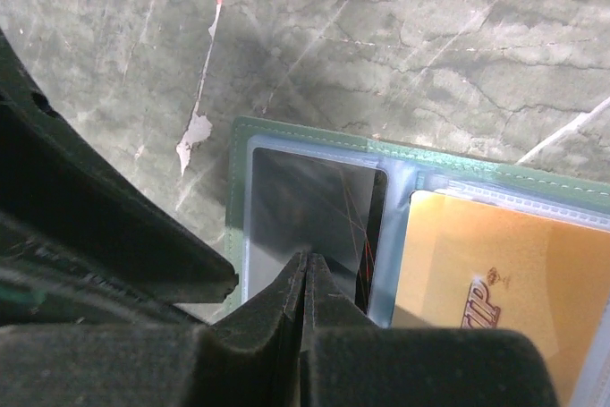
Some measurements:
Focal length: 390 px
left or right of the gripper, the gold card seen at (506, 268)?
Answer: Right.
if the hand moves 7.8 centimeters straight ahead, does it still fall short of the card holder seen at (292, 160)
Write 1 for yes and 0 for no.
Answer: 0
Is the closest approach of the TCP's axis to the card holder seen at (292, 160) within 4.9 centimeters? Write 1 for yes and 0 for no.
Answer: 1
